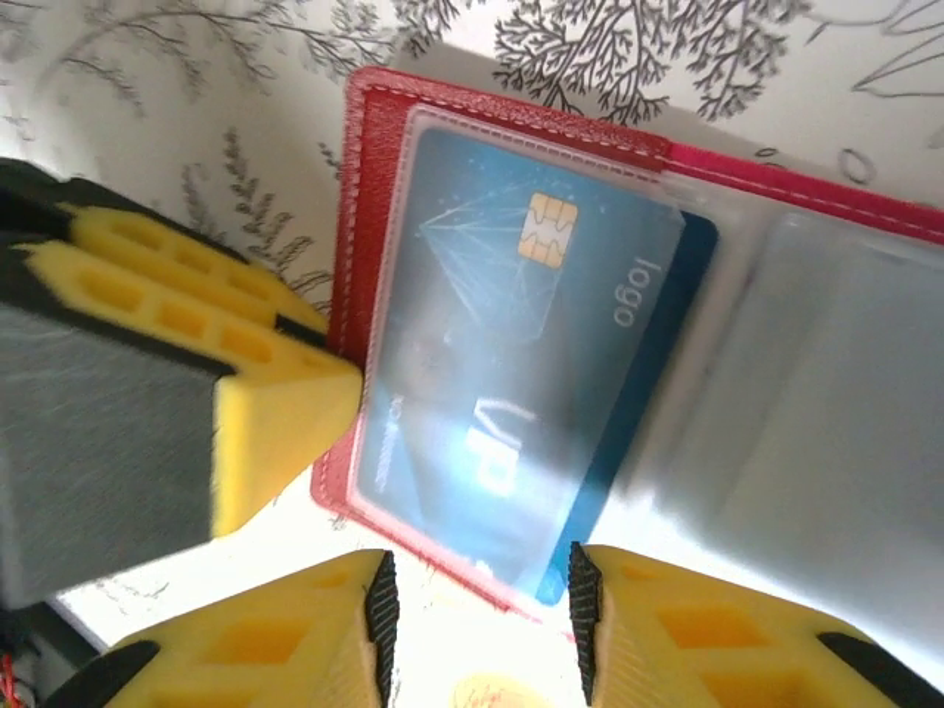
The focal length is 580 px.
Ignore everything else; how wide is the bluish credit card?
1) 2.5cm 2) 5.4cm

2)

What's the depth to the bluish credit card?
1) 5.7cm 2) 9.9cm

2)

